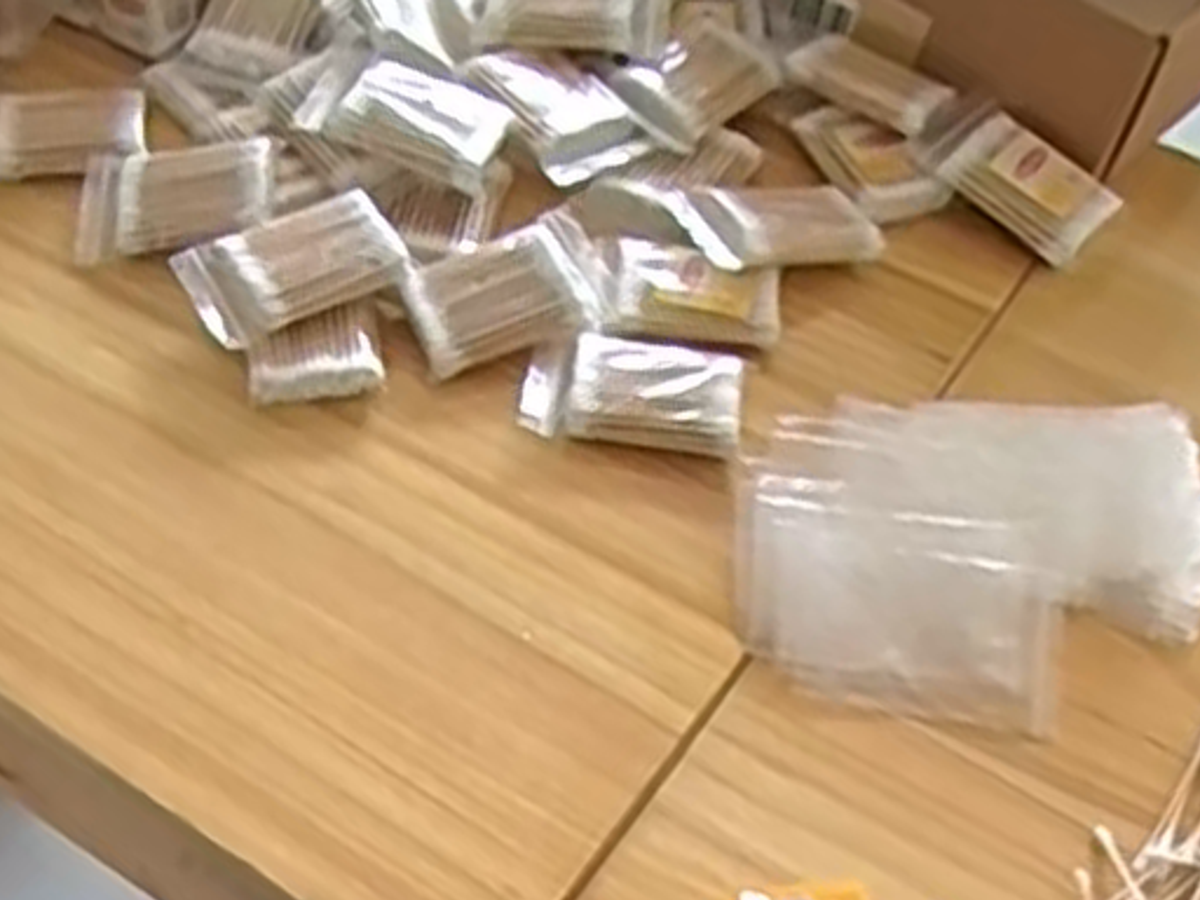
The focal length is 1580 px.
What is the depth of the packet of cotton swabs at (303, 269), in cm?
70.3
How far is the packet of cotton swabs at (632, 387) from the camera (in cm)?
68.5
